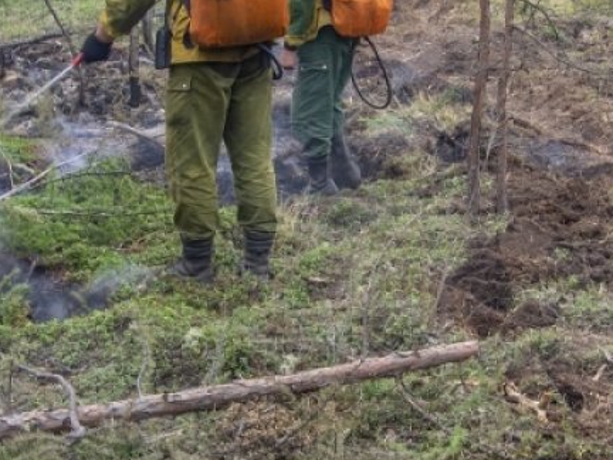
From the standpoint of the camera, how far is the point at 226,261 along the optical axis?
6887 mm

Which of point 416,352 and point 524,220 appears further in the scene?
point 524,220

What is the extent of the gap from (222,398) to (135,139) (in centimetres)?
525

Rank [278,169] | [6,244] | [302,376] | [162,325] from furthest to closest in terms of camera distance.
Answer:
[278,169] > [6,244] > [162,325] > [302,376]

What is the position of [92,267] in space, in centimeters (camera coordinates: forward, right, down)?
(683, -128, 23)

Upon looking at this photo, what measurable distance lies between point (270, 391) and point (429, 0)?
13.1m

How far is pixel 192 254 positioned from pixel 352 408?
2.10 m

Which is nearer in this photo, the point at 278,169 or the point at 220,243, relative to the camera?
the point at 220,243

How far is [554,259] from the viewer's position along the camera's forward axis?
6.61 m

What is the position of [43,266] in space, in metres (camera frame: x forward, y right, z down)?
(6.94, -1.60, 0.23)

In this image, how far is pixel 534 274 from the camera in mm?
6388

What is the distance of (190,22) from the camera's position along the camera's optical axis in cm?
605

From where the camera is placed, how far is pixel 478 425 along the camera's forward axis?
465 centimetres

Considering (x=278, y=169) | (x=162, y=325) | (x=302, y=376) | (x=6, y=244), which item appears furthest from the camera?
(x=278, y=169)

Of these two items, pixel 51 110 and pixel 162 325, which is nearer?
pixel 162 325

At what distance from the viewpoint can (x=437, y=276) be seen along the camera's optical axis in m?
6.39

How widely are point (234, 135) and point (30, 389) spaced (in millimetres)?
2116

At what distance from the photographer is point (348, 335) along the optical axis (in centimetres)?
554

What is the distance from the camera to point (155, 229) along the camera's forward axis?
24.5 ft

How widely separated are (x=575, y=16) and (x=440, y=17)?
6.79 ft

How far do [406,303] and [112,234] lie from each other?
2311mm

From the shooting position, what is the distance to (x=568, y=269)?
649 centimetres

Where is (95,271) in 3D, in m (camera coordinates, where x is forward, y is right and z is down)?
(6.77, -1.25, 0.25)
